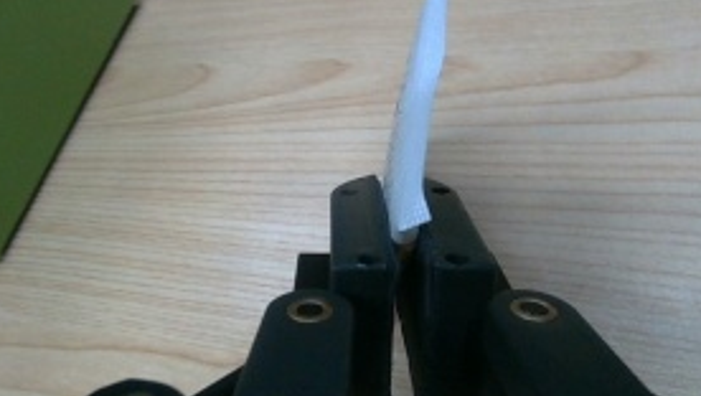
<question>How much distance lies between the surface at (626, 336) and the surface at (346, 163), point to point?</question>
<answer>~79 mm.</answer>
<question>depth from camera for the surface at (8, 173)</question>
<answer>~170 mm.</answer>
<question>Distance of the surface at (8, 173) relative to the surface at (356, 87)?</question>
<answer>~112 mm.</answer>
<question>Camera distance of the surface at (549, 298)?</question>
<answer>~75 mm.</answer>
